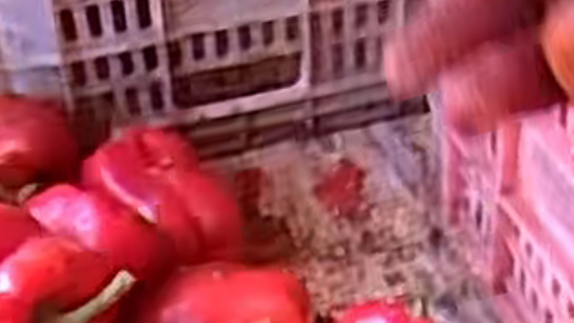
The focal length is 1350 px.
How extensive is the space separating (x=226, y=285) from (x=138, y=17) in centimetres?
20.1

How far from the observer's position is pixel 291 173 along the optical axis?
0.957 meters

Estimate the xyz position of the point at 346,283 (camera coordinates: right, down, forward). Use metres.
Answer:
(0.039, 0.081, 0.890)

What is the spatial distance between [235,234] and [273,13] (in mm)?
154

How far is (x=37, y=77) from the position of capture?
0.893 metres

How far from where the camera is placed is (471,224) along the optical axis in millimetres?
867

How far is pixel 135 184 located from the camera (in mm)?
859

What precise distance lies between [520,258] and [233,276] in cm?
17.0

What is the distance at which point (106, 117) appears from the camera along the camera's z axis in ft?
3.096

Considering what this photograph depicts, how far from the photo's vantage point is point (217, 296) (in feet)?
2.556

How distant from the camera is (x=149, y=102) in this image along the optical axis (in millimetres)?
951

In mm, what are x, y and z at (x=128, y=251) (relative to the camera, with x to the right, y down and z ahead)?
(-90, 51, 764)

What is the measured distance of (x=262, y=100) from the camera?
0.964 meters

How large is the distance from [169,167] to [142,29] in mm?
94

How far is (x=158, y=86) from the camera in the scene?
940mm

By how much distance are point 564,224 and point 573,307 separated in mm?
57

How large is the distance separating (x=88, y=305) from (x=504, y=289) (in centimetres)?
28.0

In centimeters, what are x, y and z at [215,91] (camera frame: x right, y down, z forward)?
(-5.2, -5.0, 96.9)
